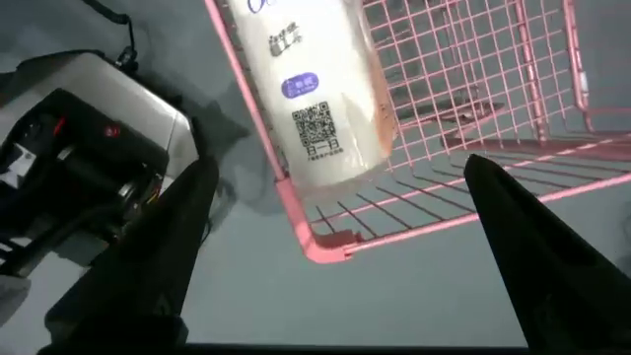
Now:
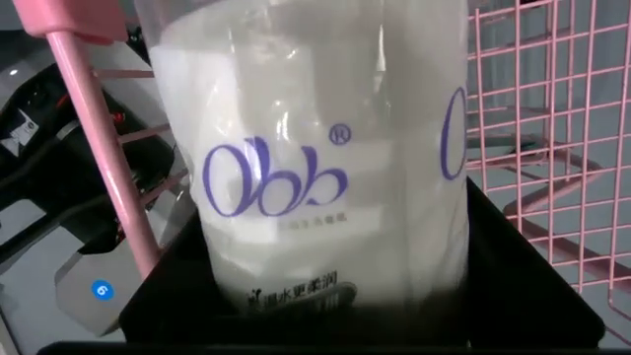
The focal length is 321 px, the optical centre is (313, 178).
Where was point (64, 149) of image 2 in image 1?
[65, 169]
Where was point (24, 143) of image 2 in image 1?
[22, 174]
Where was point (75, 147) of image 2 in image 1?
[75, 167]
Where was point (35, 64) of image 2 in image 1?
[29, 99]
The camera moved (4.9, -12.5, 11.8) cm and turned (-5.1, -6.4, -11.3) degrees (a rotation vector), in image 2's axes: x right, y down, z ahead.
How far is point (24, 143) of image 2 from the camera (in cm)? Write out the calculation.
In image 1: (22, 174)
Lens distortion: small
Without the rotation = (22, 174) rotated by (5.1, 6.4, 11.3) degrees = (87, 98)
Parallax in x = 87 - 24 = 63 px
Pixels from centre = 87 - 313 = -226 px
Depth = (focal length × move right - pixels from centre × move ahead) / parallax = (321 × 4.9 - (-226) × 11.8) / 63 = (1572.9 - (-2666.8)) / 63 = 4239.7 / 63 = 67.3 cm
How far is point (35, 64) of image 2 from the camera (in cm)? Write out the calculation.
In image 1: (29, 99)
Lens distortion: small
Without the rotation = (29, 99) rotated by (5.1, 6.4, 11.3) degrees = (101, 28)
Parallax in x = 101 - 35 = 66 px
Pixels from centre = 101 - 313 = -212 px
Depth = (focal length × move right - pixels from centre × move ahead) / parallax = (321 × 4.9 - (-212) × 11.8) / 66 = (1572.9 - (-2501.6)) / 66 = 4074.5 / 66 = 61.7 cm
